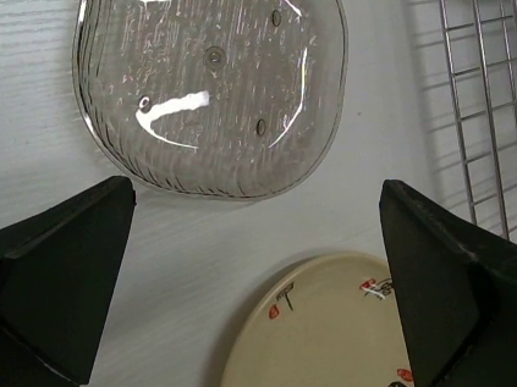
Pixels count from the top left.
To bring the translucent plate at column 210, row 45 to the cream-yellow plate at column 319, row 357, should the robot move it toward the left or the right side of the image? right
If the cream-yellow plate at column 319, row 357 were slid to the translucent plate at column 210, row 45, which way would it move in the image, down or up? up
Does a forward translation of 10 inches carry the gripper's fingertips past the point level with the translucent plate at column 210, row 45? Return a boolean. true
